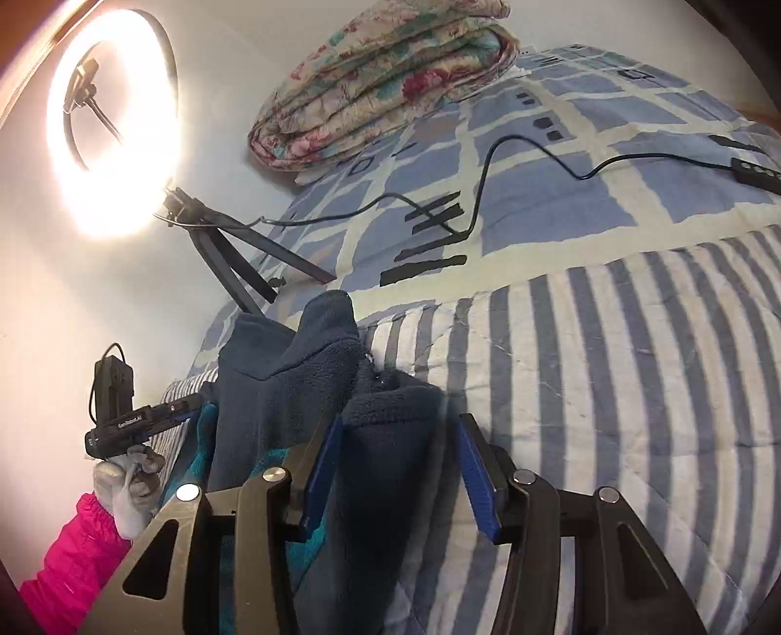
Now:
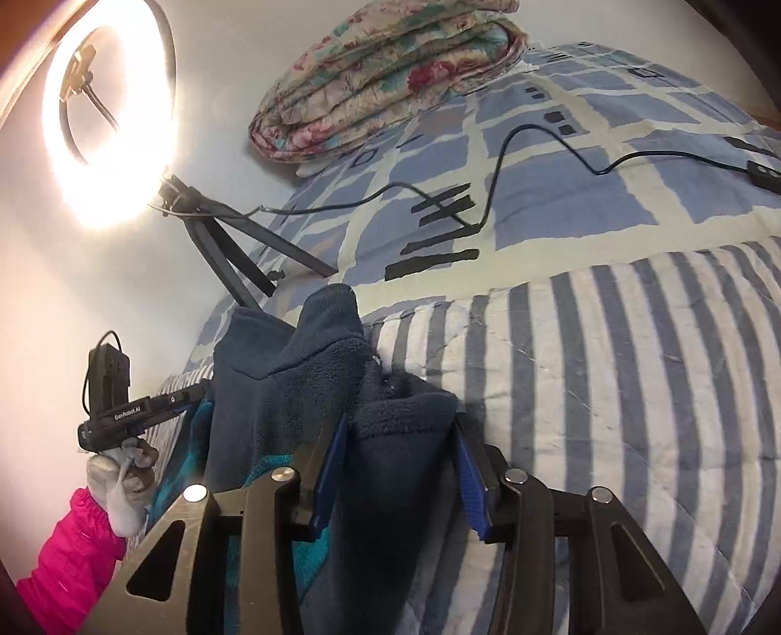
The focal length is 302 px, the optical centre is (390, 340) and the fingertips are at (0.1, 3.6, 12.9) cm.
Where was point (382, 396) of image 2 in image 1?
[372, 390]
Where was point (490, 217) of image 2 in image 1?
[477, 224]
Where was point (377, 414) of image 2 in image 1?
[366, 406]
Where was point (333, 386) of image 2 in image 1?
[330, 383]
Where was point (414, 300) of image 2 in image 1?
[406, 304]
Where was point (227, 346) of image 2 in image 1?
[231, 350]
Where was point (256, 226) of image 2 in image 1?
[258, 235]
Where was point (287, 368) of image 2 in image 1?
[288, 368]
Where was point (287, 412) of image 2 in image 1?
[288, 411]
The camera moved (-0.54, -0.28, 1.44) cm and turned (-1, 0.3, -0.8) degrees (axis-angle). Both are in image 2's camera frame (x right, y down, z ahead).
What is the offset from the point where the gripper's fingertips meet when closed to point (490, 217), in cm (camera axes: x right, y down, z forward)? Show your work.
Same point in image 1: (477, 224)
Lens distortion: too large to triangulate
Depth by eye ≈ 20.5 cm
Right of the camera ≈ 7.6 cm
Down from the camera ≈ -9.3 cm
From the fingertips = (right, down, depth) − fingertips = (7.6, -9.3, 20.5) − (0.1, 3.6, 12.9) = (7.5, -12.9, 7.6) cm
Would closing now pinch that exact spot? no
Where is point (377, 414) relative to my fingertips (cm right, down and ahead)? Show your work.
Same point in image 1: (366, 406)
Lens distortion: small
With the camera's turn undone = (366, 406) rotated by (1, -0.3, 0.8) degrees = (364, 400)
Shift in y = 400 − 414 = -14 px
Pixels from centre = 400 − 340 = 60 px
Depth = (focal length × move down − pixels from centre × move ahead) ÷ shift = (302 × (-0.28) − 60 × 1.44) ÷ (-14) = (-84.56 − 86.4) ÷ (-14) = -170.96 ÷ (-14) = 12.2 cm
Right of the camera = (x − centre x) × depth ÷ focal length = (377 − 390) × 12.2 ÷ 302 = -0.5 cm
Down from the camera = (y − centre y) × depth ÷ focal length = (414 − 340) × 12.2 ÷ 302 = 3.0 cm
From the fingertips = (right, down, depth) − fingertips = (-0.5, 3.0, 12.2) − (0.1, 3.6, 12.9) = (-0.6, -0.6, -0.7) cm
Would closing now pinch that exact spot? yes
